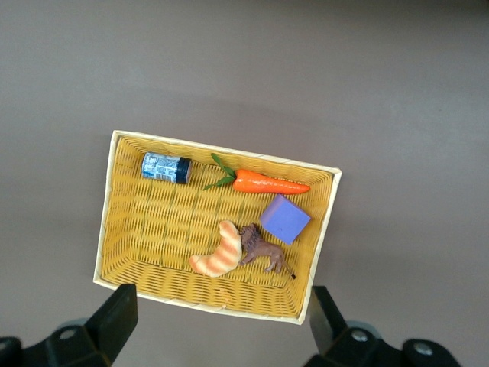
Q1. Estimate depth: the yellow basket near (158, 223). Answer in a sentence.
A1. The depth is 0.572 m.

Q2. Along the direction of approach, how far does the croissant-shaped toy lie ahead of the tips? Tell me briefly.
A2. 0.371 m from the fingertips.

Q3. Does the yellow basket sit on the left-hand side of the gripper in this picture?
A3. yes

Q4. Is the croissant-shaped toy to the gripper's left or to its right? Tell me briefly.
A4. Left, no doubt.

